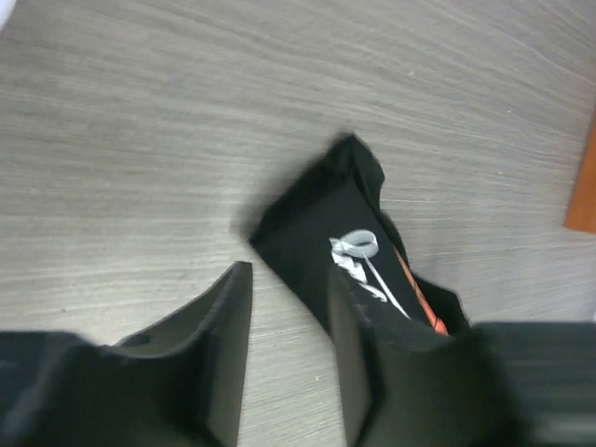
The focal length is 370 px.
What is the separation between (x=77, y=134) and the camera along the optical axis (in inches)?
7.24

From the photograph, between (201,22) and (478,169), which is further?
(478,169)

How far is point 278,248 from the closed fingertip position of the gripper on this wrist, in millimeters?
103

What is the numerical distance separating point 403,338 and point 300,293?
200mm

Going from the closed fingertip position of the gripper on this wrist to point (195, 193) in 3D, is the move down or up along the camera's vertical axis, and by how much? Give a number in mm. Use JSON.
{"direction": "up", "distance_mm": 38}

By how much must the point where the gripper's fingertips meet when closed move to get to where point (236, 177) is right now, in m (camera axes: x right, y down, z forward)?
(-0.037, -0.049, 0.085)

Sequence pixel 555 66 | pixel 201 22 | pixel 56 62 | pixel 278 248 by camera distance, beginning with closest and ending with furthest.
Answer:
pixel 56 62, pixel 201 22, pixel 278 248, pixel 555 66

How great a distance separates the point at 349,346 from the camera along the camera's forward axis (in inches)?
3.72

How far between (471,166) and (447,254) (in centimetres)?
9.2

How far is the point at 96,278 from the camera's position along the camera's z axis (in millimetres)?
203

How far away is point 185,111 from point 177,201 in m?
0.05

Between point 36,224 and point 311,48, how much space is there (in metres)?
0.19

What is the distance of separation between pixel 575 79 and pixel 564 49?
4.9 cm

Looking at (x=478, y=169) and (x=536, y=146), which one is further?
(x=536, y=146)

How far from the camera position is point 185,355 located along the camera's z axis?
58mm

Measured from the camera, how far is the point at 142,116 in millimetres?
198

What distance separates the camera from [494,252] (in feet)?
1.39

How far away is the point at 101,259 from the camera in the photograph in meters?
0.20

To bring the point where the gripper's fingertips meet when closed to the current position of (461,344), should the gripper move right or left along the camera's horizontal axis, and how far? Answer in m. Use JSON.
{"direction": "right", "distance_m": 0.021}

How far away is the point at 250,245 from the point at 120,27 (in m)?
0.14

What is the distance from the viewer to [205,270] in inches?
9.32

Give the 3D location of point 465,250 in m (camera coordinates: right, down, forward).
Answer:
(0.178, 0.027, 0.389)

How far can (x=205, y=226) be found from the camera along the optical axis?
0.23m

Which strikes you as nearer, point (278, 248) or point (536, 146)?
point (278, 248)

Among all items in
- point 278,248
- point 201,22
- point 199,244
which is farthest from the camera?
point 278,248

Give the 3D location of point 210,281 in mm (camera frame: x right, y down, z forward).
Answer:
(-58, 37, 240)

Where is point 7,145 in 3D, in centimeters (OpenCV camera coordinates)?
(-13.7, -3.8, 17.0)
